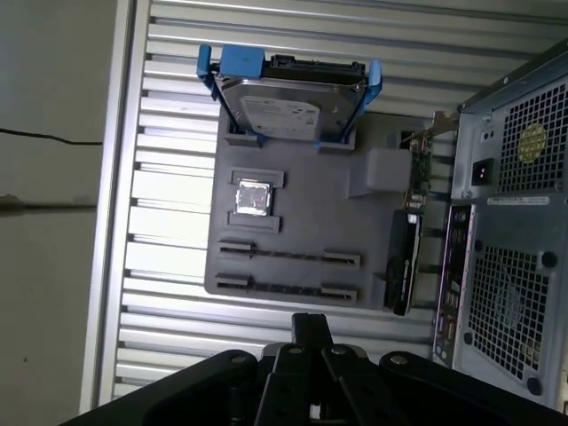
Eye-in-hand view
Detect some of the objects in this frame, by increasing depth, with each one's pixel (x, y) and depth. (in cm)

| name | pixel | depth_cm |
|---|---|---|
| hard drive | [281, 97] | 24.5 |
| silver CPU processor | [253, 198] | 35.9 |
| gray plastic tray | [318, 244] | 37.0 |

